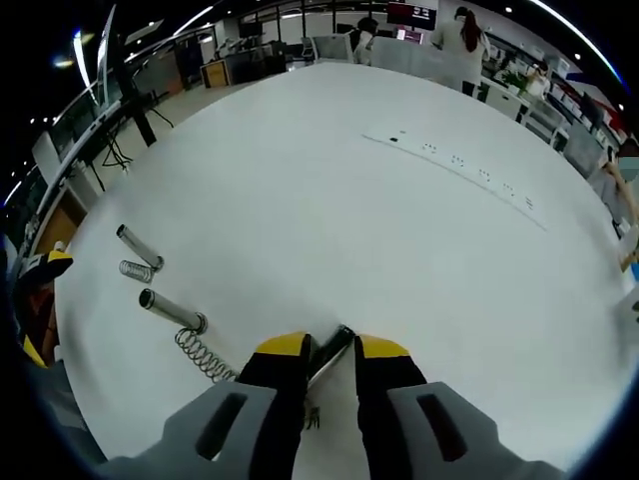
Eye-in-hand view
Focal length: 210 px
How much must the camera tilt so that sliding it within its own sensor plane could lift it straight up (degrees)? 56°
